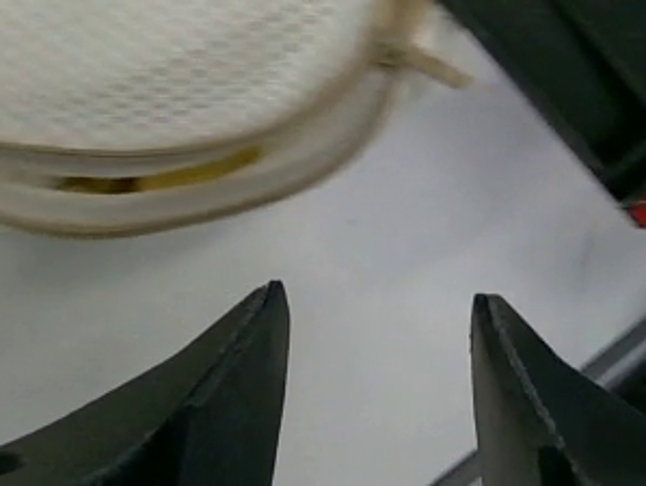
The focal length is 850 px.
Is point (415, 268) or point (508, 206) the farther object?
point (508, 206)

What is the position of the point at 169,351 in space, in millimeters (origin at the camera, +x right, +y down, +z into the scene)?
(-59, 42, 342)

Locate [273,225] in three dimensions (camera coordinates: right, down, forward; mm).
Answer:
(-21, -8, 372)

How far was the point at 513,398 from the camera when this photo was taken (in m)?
0.094

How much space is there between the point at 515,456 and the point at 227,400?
0.118 ft

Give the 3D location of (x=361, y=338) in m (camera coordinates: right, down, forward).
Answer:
(0.019, 0.044, 0.399)

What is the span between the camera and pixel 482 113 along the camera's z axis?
454 mm

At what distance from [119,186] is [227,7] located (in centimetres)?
4.9

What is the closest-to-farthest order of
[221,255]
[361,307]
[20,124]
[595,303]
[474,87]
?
[20,124], [221,255], [361,307], [474,87], [595,303]

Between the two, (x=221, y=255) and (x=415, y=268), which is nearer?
(x=221, y=255)

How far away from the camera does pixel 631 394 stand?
50.2 centimetres

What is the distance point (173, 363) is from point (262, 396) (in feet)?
0.067

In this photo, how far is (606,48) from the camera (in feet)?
0.708

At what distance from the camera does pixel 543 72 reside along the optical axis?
0.221 metres

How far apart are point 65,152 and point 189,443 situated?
0.391ft

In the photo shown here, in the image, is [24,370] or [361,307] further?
[361,307]

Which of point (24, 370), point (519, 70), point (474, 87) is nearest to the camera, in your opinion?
point (519, 70)

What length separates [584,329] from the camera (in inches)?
19.60

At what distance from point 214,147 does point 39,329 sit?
14.6 centimetres

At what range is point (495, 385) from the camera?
0.349 feet

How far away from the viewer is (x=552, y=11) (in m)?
0.217

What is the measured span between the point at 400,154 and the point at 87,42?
0.247m

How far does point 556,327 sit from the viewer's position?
482 millimetres
